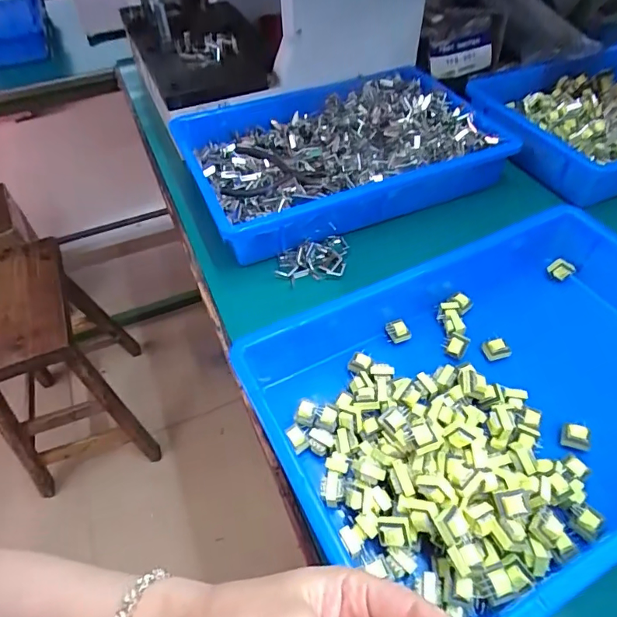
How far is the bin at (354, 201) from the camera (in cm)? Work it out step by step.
Edge pixels: (219, 234), (520, 139)
True size ≈ 39.5 cm
Size in pixels = √((520 − 219)² + (234 − 139)²) = 316 px
Focal length ≈ 460 px
Depth = focal length × true size ÷ size in pixels = 460 × 39.5 ÷ 316 = 57.5 cm
